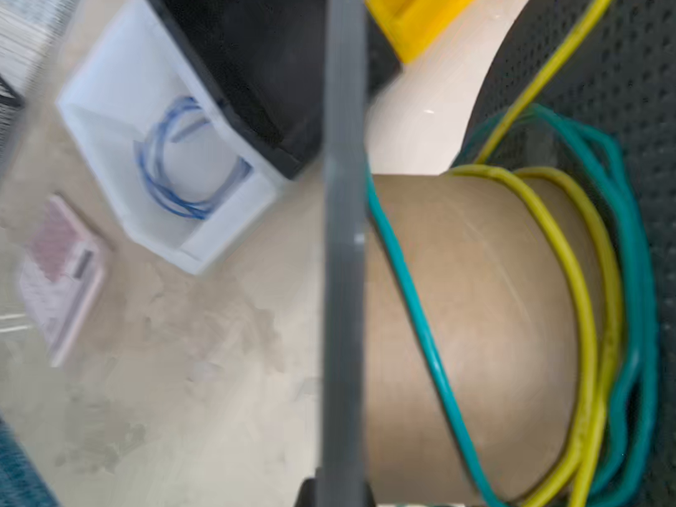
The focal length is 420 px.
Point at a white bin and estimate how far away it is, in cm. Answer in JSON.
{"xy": [133, 76], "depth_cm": 37.5}
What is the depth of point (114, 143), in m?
0.384
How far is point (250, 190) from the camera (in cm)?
34.2
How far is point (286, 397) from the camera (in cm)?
38.2
